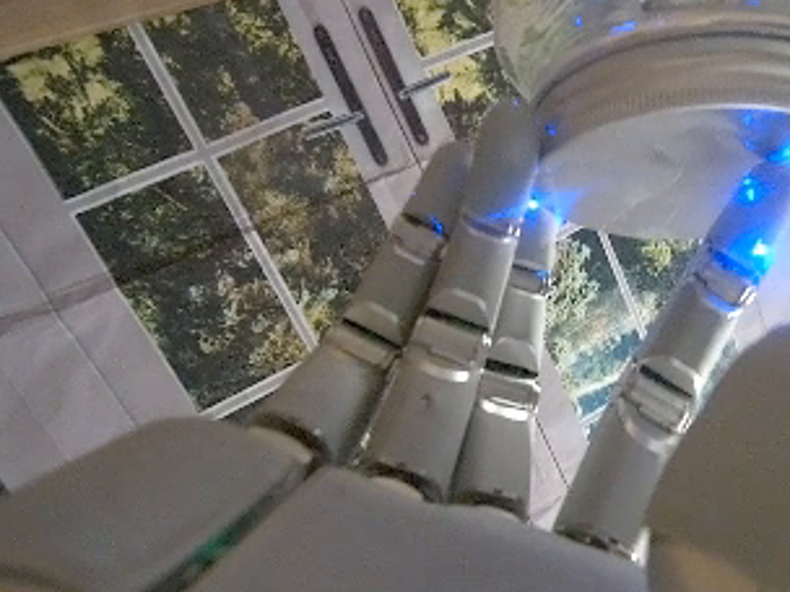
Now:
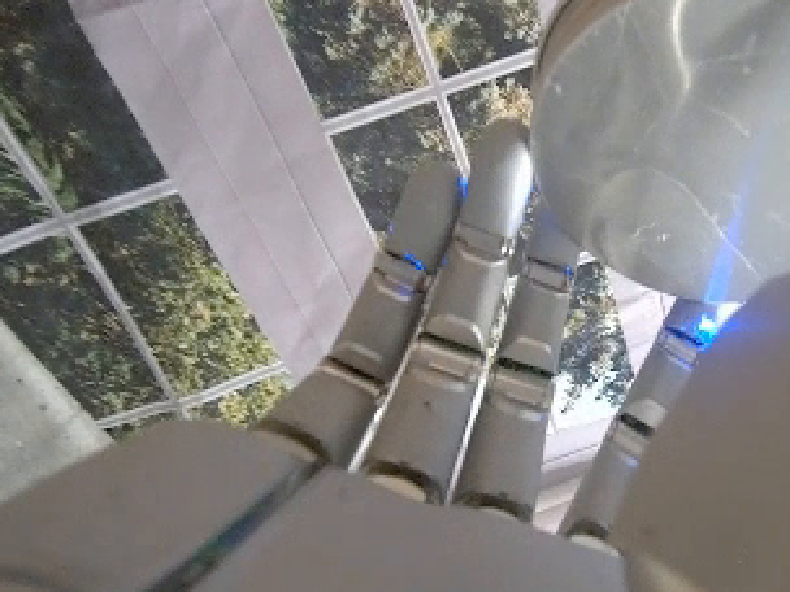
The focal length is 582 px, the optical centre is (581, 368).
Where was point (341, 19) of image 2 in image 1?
[215, 316]
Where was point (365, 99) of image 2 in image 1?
[244, 383]
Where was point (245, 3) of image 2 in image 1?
[112, 320]
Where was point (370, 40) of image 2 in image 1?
[246, 328]
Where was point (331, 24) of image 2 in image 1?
[204, 322]
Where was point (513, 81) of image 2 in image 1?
hidden
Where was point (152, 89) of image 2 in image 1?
[3, 420]
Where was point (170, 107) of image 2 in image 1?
[24, 434]
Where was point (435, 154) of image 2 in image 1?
hidden
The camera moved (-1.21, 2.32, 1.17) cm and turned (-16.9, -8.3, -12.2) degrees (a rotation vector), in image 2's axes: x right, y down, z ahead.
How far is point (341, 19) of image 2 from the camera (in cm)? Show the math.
In image 1: (215, 316)
Lens distortion: small, but non-square pixels can throw off triangulation
Depth by eye ~ 52.2 cm
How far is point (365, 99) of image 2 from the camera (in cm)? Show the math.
In image 1: (244, 383)
Lens distortion: small, but non-square pixels can throw off triangulation
Depth by eye ~ 55.2 cm
